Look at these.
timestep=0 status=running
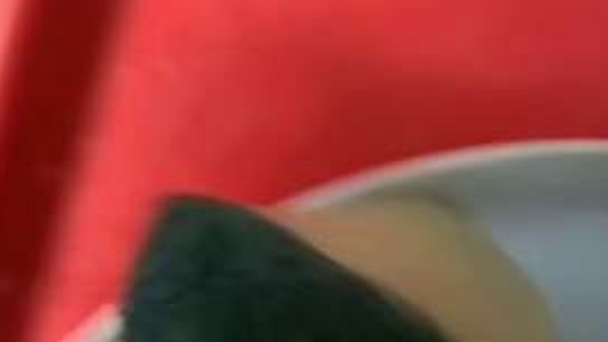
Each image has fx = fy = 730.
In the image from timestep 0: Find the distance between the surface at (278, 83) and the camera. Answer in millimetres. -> 107 millimetres
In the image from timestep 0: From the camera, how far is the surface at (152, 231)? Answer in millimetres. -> 103 millimetres
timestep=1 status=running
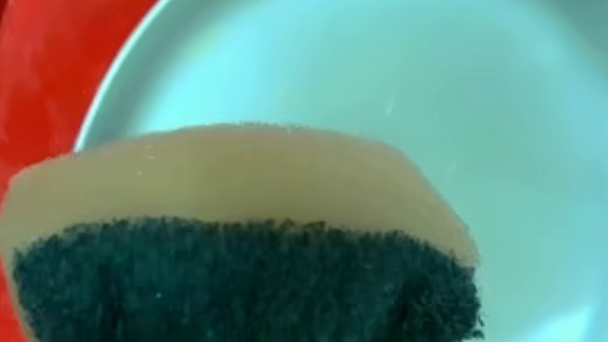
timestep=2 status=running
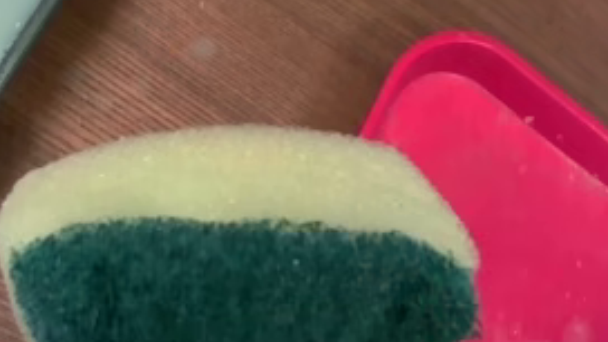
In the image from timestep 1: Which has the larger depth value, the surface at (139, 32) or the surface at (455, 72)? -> the surface at (455, 72)
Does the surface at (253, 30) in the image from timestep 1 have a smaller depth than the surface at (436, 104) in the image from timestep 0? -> no
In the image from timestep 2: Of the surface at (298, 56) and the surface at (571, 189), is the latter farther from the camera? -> yes
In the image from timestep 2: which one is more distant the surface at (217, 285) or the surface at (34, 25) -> the surface at (34, 25)
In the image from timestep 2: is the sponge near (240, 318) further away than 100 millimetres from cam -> no
